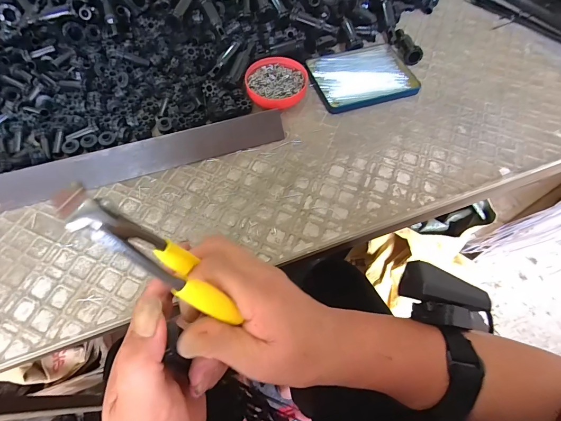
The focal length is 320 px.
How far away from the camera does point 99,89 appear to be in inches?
15.79

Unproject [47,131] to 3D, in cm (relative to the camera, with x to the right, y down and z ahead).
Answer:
(-26.7, -9.0, 37.2)

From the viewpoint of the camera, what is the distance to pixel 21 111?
1.248 feet

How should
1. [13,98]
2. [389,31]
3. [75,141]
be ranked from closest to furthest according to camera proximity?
[75,141], [13,98], [389,31]

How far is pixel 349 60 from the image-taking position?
0.450 m

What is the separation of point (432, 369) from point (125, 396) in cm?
19.1

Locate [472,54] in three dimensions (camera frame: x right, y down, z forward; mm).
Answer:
(282, -229, 477)

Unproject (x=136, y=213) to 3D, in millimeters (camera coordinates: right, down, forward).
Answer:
(-147, 4, 331)

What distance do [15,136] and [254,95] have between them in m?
0.280

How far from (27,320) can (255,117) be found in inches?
11.44

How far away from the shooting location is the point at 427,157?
1.229 feet

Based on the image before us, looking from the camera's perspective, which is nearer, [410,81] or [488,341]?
[488,341]

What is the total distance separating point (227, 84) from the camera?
1.315 ft

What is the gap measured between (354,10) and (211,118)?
0.265m

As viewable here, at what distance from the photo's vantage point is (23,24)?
421 mm

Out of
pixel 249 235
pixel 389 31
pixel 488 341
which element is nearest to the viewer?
pixel 488 341

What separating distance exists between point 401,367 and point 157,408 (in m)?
0.154

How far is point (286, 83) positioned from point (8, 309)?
37.7 cm

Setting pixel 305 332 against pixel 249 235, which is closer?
pixel 305 332

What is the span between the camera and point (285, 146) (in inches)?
14.89

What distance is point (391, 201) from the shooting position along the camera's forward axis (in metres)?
0.343

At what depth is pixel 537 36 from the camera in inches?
20.87

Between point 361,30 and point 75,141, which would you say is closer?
point 75,141
